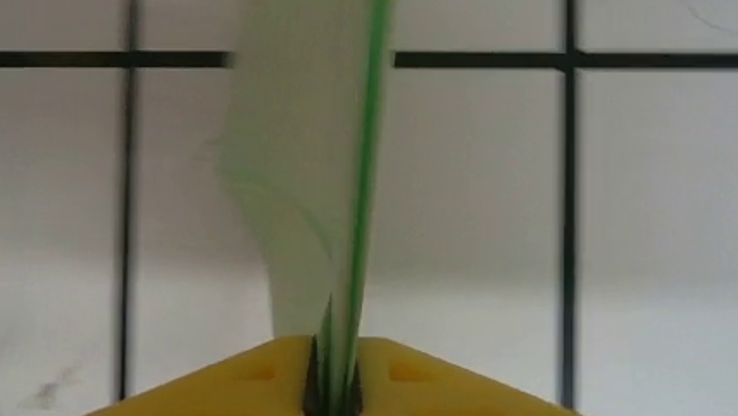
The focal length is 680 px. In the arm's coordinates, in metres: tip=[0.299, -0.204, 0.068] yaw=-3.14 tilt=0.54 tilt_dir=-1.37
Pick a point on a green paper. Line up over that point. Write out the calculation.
Green paper: at (328, 47)
Spot straight below the gripper: (363, 291)
Gap right in the picture: about -0.008 m
Gap up in the picture: about 0.055 m
Picture right, in the arm's axes = (cos(yaw), sin(yaw)) = (cos(-3.14), sin(-3.14)) = (-1.000, -0.002)
Picture up, in the arm's axes = (-sin(yaw), cos(yaw)) = (0.002, -1.000)
Move = gap right * picture right + gap up * picture up = -0.008 * (-1.000, -0.002) + 0.055 * (0.002, -1.000) = (0.008, -0.055) m
New position = tip + move = (0.299, -0.204) + (0.008, -0.055) = (0.307, -0.259) m
Length of the move = sqrt(0.008^2 + (-0.055)^2) = 0.056 m
Already lined up (within 0.02 m)? 0.056 >= 0.02, so no
